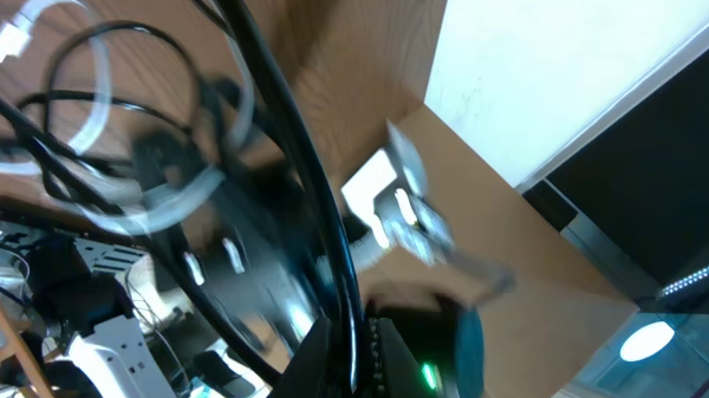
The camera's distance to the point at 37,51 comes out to 0.334 m.
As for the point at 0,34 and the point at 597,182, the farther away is the point at 597,182.
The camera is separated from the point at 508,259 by 0.981 m.
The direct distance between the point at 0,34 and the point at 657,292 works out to 1.253 m.
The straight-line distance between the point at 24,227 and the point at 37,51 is 0.226 m.
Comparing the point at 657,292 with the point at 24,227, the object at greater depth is the point at 657,292.
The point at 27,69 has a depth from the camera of 0.339 m.
